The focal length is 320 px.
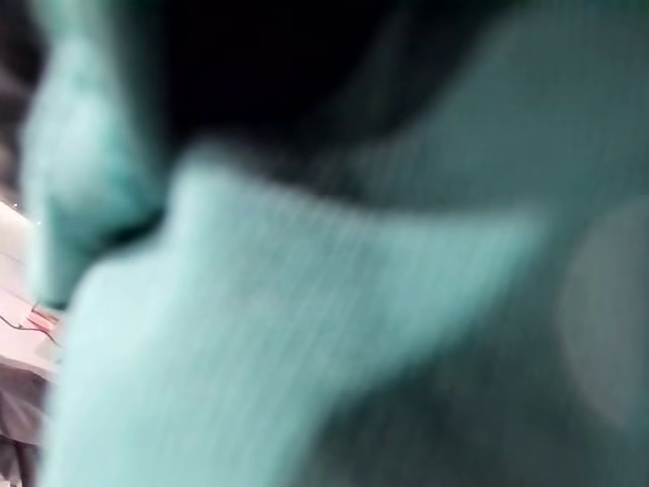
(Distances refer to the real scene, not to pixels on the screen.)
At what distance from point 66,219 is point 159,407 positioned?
4.0 centimetres

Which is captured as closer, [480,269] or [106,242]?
[106,242]

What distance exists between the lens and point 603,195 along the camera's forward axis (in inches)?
2.39

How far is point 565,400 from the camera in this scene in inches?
1.98

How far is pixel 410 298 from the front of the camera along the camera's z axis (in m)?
0.10

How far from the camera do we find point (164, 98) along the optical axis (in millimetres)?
49

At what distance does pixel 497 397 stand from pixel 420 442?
0.01 metres

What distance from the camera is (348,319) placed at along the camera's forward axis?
0.307ft

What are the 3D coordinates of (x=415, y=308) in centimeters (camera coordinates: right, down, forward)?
(3.0, 1.4, 9.7)

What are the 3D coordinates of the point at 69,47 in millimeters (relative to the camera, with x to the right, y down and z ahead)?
(-61, -53, 78)

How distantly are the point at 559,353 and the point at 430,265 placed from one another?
42mm

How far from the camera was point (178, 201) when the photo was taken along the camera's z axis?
0.05 meters

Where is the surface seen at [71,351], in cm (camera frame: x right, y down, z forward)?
(-4.5, 1.6, 5.8)

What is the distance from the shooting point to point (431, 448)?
0.04 m

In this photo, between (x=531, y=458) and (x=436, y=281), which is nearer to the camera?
(x=531, y=458)

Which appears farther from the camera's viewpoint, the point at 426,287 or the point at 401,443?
the point at 426,287

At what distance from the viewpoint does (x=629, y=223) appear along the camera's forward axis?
2.07 inches

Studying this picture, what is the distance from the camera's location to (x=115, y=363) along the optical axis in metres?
0.05

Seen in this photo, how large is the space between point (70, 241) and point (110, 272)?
0.038ft

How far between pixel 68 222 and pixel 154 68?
0.04 m
